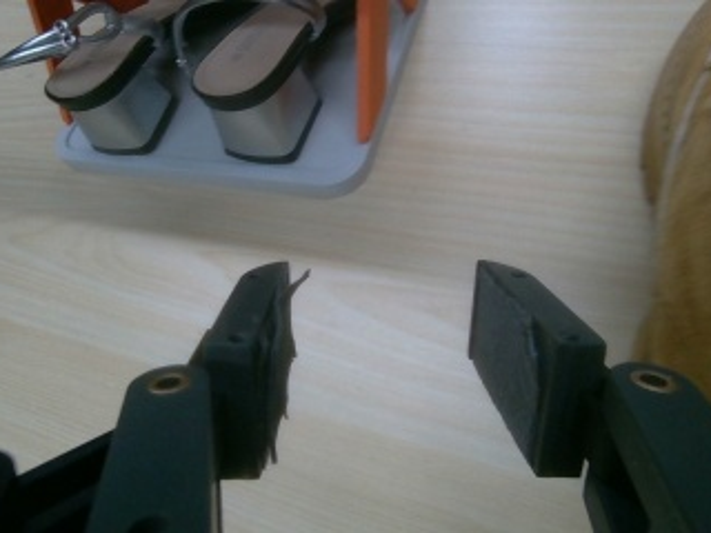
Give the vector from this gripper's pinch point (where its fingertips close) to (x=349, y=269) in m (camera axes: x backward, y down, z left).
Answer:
(-0.148, -0.007, 0.008)

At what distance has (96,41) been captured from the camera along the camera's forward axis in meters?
0.270

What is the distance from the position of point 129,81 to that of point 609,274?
0.935 ft

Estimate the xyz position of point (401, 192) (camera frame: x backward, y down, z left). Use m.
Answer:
(-0.273, -0.042, -0.025)

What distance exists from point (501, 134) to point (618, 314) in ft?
0.383

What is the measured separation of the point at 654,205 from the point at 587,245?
0.038m

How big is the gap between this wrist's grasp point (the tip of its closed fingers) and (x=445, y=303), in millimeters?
135

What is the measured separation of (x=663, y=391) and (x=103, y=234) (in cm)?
32.4

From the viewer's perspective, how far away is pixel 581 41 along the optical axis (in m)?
0.289

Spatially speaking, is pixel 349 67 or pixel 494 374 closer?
pixel 494 374

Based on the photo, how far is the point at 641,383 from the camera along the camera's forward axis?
7.0cm

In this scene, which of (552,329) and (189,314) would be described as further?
(189,314)

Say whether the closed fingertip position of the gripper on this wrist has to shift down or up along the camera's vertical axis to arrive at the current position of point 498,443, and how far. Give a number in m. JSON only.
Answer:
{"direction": "down", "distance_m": 0.068}

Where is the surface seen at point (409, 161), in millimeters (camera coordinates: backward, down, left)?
(-281, -61, -31)

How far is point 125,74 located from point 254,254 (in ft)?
0.434

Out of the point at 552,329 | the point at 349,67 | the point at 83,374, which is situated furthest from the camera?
the point at 349,67

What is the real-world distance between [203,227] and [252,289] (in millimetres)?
219

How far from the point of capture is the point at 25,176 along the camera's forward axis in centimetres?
35.3

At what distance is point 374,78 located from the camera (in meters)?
0.264

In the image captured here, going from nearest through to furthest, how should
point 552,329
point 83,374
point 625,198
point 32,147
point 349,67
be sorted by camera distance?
1. point 552,329
2. point 625,198
3. point 83,374
4. point 349,67
5. point 32,147

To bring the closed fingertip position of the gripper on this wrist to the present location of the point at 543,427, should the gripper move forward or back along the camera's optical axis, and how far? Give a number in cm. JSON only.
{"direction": "back", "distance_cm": 3.5}

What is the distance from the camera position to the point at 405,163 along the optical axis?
28.1 centimetres

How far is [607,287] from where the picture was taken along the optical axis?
223 mm

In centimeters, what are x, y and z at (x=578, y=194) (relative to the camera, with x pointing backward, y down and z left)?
(-24.6, -3.6, -11.2)

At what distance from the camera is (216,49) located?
25.6cm

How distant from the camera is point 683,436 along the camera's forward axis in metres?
0.060

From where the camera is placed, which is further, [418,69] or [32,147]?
[32,147]
